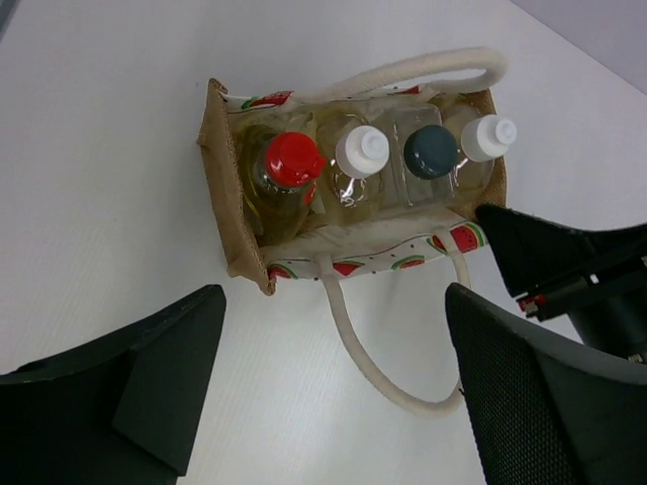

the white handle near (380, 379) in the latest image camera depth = 10 inches
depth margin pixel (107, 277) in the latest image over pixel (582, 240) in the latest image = 4 inches
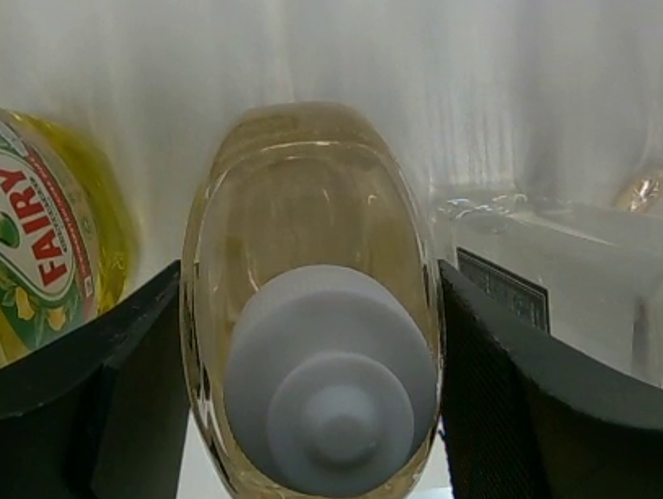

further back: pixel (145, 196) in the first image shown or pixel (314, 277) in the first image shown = pixel (145, 196) in the first image shown
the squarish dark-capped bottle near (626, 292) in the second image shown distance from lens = 5 inches
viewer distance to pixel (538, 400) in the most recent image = 3 inches
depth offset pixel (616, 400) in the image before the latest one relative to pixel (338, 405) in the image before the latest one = -15 inches
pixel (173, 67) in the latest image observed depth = 10 inches
